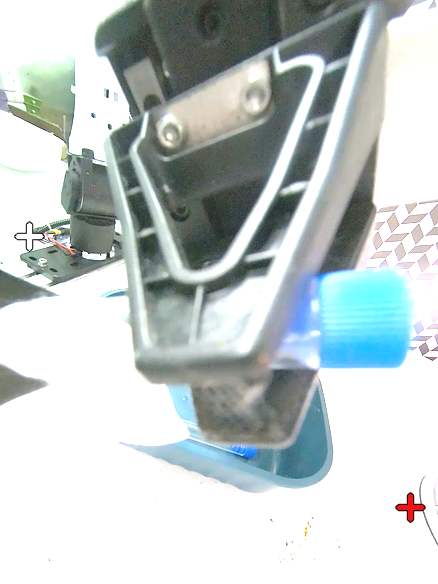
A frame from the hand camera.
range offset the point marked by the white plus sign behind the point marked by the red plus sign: 14.0 centimeters
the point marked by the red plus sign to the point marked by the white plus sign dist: 60.3 centimeters
